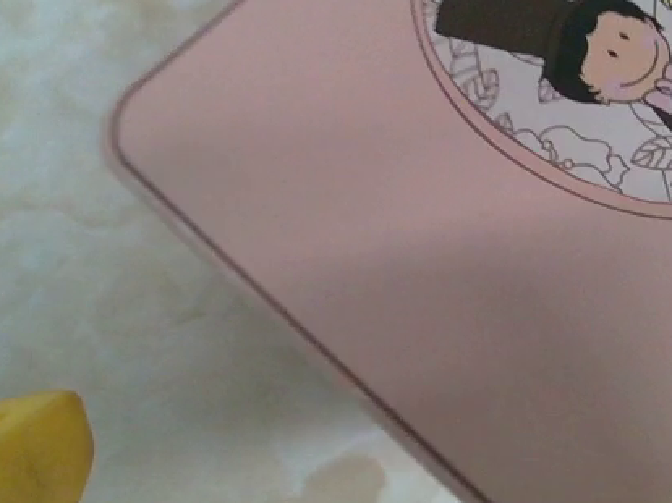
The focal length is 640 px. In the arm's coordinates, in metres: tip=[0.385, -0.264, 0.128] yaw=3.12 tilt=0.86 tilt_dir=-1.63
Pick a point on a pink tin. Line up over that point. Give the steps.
Pink tin: at (378, 304)
Spot straight below the gripper: (396, 436)
Gap right in the picture ≈ -0.005 m
Gap up in the picture ≈ 0.025 m
Picture right, in the arm's axes = (cos(yaw), sin(yaw)) = (cos(3.12), sin(3.12)) = (-1.000, 0.022)
Picture up, in the arm's axes = (-sin(yaw), cos(yaw)) = (-0.022, -1.000)
Move = gap right * picture right + gap up * picture up = -0.005 * (-1.000, 0.022) + 0.025 * (-0.022, -1.000) = (0.004, -0.025) m
Target = tip + move = (0.385, -0.264) + (0.004, -0.025) = (0.389, -0.289) m
Distance to move = sqrt(0.004^2 + (-0.025)^2) = 0.025 m
Lined up before moving (within 0.02 m)? 0.025 >= 0.02, so no
